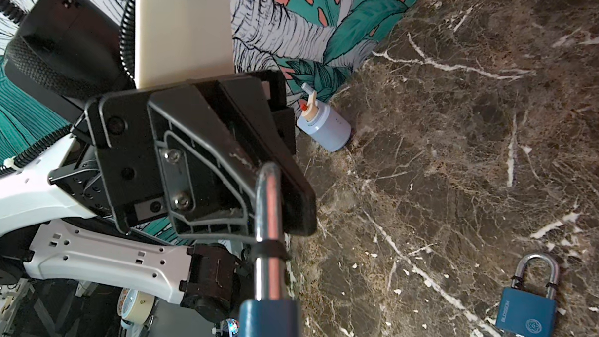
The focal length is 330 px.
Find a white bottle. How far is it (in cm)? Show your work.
Pixel: (320, 121)
Edge pixels: (306, 132), (331, 107)
Size in pixels = √((331 - 306)² + (132 - 107)²) = 35 px
Actual size ≈ 5.5 cm
Distance from the camera = focal length · actual size / size in pixels = 330 · 5.5 / 35 = 51.9 cm
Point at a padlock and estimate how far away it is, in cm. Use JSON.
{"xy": [528, 310], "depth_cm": 27.7}
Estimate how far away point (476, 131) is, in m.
0.397
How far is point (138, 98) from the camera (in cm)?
14.2
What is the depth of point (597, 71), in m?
0.329
